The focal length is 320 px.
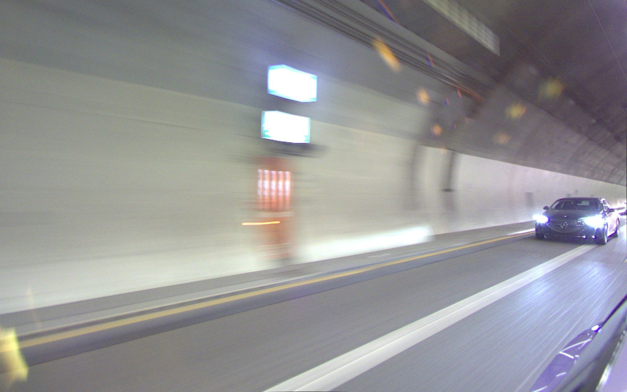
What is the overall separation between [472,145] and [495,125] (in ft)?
4.60

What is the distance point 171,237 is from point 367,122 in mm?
5258

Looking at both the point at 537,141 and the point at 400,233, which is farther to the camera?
the point at 537,141

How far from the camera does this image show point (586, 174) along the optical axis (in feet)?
91.2

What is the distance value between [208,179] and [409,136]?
6138 millimetres

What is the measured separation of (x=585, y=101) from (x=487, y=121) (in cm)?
800

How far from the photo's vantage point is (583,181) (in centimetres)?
2767

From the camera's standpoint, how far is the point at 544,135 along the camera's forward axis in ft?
56.6

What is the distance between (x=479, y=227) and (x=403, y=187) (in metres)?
6.03

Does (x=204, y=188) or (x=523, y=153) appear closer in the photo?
(x=204, y=188)

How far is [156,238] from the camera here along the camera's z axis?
5.03 m

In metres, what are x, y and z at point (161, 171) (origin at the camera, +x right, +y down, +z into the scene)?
(-2.38, -0.32, 5.22)

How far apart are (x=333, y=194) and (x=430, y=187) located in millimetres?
5416

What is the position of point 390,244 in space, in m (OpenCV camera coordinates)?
(2.15, 1.33, 8.56)

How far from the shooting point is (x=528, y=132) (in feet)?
51.5

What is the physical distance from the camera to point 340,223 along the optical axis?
7626 millimetres

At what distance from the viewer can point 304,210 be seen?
7.04 meters

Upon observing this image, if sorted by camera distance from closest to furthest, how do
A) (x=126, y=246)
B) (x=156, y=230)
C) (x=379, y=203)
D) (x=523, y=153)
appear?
(x=126, y=246) < (x=156, y=230) < (x=379, y=203) < (x=523, y=153)

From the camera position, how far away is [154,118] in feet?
16.7

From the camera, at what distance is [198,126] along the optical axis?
5.54m

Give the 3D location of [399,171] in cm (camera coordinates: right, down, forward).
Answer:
(264, -57, 942)

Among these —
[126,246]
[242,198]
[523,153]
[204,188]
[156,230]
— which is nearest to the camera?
[126,246]
